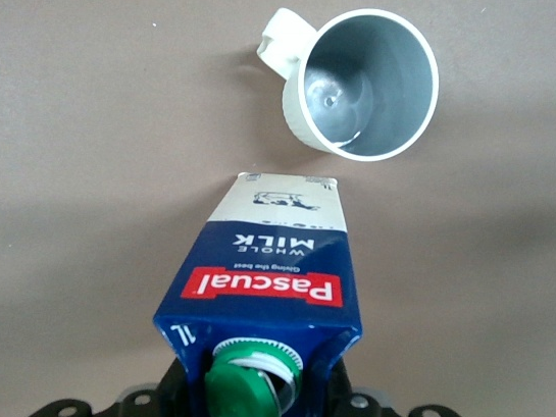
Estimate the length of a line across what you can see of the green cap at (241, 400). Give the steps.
True size ≈ 2.5 cm
Edges: (206, 390), (280, 412)
Size in pixels = √((280 - 206)² + (412 - 390)²) = 77 px
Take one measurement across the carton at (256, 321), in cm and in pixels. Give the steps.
True size ≈ 6.4 cm
Edges: (163, 335), (357, 308)
Size in pixels = √((357 - 163)² + (335 - 308)²) = 196 px
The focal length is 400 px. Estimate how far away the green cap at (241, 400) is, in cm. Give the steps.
Distance = focal length · true size / size in pixels = 400 · 2.5 / 77 = 13.0 cm
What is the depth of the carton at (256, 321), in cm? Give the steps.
Distance = focal length · true size / size in pixels = 400 · 6.4 / 196 = 13.1 cm
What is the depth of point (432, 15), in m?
0.308
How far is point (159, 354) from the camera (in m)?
0.343
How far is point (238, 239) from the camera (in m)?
0.171
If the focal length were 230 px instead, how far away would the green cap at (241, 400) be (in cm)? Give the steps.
Distance = focal length · true size / size in pixels = 230 · 2.5 / 77 = 7.5 cm
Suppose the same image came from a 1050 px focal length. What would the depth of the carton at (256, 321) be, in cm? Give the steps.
Distance = focal length · true size / size in pixels = 1050 · 6.4 / 196 = 34.3 cm
